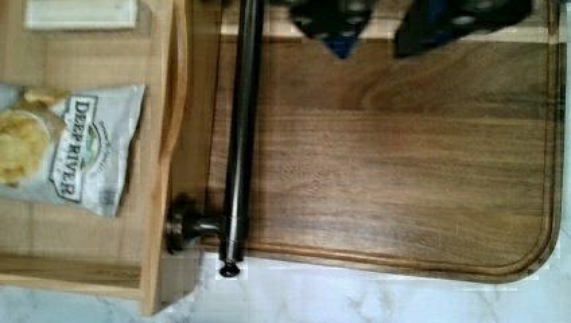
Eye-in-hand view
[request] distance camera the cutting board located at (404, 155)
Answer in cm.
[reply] 38.9 centimetres
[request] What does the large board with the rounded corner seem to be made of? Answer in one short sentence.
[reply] It seems to be made of wood.
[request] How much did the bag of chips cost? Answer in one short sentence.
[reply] The photo doesn't show what the bag of chips cost, so I can't tell.
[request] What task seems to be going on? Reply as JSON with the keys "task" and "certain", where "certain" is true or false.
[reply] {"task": "opening or closing a drawer with a bag of chips in it", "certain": false}
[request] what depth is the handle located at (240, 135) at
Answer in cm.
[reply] 34.3 centimetres
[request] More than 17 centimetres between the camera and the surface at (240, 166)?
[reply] yes
